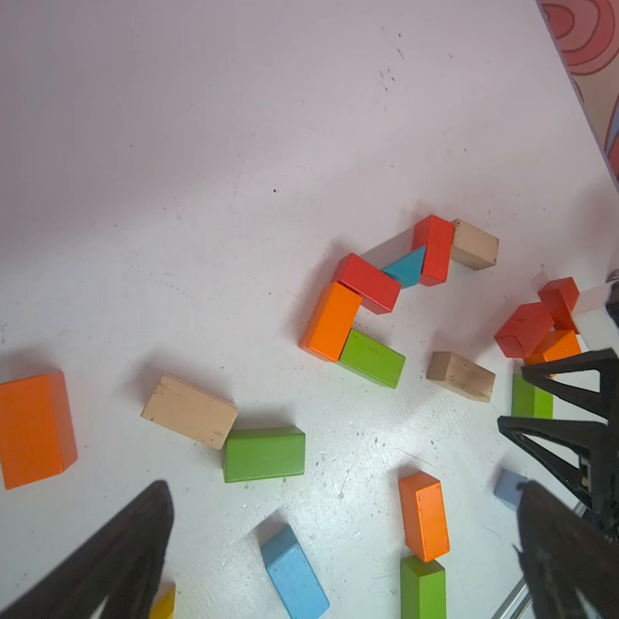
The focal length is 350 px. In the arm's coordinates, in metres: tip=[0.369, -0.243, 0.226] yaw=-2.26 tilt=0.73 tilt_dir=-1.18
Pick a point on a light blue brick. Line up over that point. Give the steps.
Light blue brick: at (291, 572)
Going straight down, the gripper lands at: (242, 410)
Error right in the picture ≈ 0.037 m
Error up in the picture ≈ -0.111 m
Picture right, in the arm's axes = (cos(yaw), sin(yaw)) = (cos(-2.26), sin(-2.26)) = (-0.636, -0.772)
Picture up, in the arm's axes = (-sin(yaw), cos(yaw)) = (0.772, -0.636)
Move = error right × picture right + error up × picture up = 0.037 × (-0.636, -0.772) + (-0.111) × (0.772, -0.636) = (-0.109, 0.042) m
Target = tip + move = (0.369, -0.243) + (-0.109, 0.042) = (0.260, -0.201) m
Distance to move = √((-0.109)² + 0.042²) = 0.117 m
Already lined up (within 0.02 m)? 0.117 ≥ 0.02, so no
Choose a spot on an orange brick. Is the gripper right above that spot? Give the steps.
Orange brick: at (33, 424)
Going straight down, the gripper lands at: (242, 410)
Error right in the picture ≈ -0.128 m
Error up in the picture ≈ 0.002 m
Picture right, in the arm's axes = (cos(yaw), sin(yaw)) = (cos(-2.26), sin(-2.26)) = (-0.636, -0.772)
Picture up, in the arm's axes = (-sin(yaw), cos(yaw)) = (0.772, -0.636)
Move = error right × picture right + error up × picture up = -0.128 × (-0.636, -0.772) + 0.002 × (0.772, -0.636) = (0.083, 0.098) m
Target = tip + move = (0.369, -0.243) + (0.083, 0.098) = (0.452, -0.145) m
Distance to move = √(0.083² + 0.098²) = 0.128 m
Lined up (within 0.02 m)? 0.128 ≥ 0.02, so no
